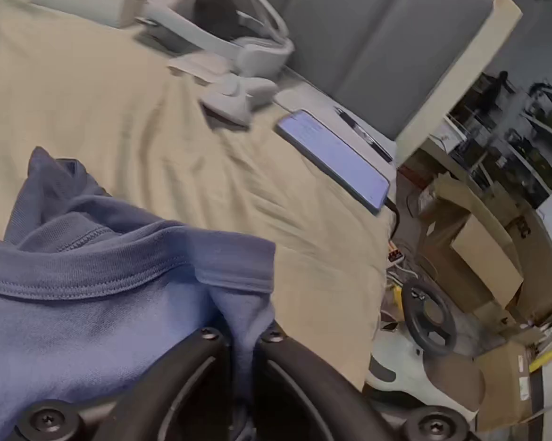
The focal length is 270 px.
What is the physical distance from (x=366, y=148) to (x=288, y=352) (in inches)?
14.66

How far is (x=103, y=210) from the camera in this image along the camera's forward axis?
0.126 metres

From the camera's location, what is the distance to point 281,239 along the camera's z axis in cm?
20.7

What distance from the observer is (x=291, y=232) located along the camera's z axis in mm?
214

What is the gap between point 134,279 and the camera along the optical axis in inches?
4.19

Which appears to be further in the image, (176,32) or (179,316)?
(176,32)

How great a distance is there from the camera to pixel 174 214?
175mm

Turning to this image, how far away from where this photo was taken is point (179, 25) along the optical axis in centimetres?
30.4

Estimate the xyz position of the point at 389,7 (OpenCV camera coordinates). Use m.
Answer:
(0.204, -0.354, 0.333)

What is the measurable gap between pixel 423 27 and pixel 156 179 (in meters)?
0.475

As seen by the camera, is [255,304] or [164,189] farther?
[164,189]

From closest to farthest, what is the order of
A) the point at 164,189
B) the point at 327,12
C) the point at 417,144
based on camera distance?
the point at 164,189
the point at 327,12
the point at 417,144

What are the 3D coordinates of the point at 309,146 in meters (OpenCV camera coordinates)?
(0.041, -0.088, 0.310)

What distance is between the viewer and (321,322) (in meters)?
0.177

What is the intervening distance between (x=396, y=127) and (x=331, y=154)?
0.772 ft

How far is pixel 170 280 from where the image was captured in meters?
0.115

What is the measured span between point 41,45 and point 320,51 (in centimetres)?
46.6

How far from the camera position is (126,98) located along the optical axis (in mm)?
226

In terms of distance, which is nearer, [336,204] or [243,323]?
[243,323]

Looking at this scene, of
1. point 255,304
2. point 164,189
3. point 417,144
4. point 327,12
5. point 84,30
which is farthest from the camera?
point 417,144

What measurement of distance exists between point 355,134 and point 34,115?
42.5 centimetres

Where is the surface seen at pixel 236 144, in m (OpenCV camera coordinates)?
(-0.038, -0.075, 0.254)

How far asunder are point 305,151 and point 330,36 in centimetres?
27.6
